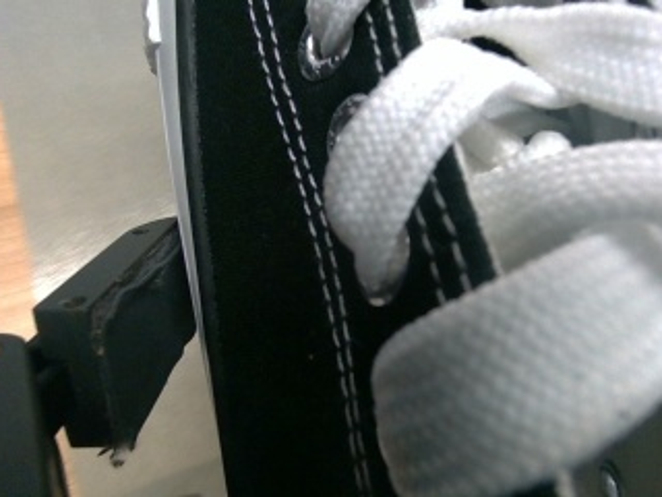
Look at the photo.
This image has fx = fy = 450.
[request] Is the spot at (27, 274) or the spot at (127, 185) the nearer one?
[reply] The spot at (127, 185) is the nearer one.
[request] In the actual world, the spot at (23, 328) is how far from the spot at (110, 183)?
[reply] It's about 22.4 cm.
[request] camera to the spot at (23, 328) distance pls
[reply] Its depth is about 32.2 cm.
[request] Would you say the spot at (89, 112) lies more than 10 cm from where the camera is?
[reply] yes
[request] If I'm looking through this camera, how far away is the spot at (77, 187)?
[reply] Somewhere near 16.2 cm.
[request] what depth is the spot at (110, 183) at
[reply] Roughly 16.4 cm from the viewpoint.
[request] distance from the spot at (127, 185) to the spot at (89, 112)?
[reply] The distance is about 3.2 cm.
[request] What depth does the camera see the spot at (46, 241) at?
[reply] The spot at (46, 241) sits about 15.6 cm away.
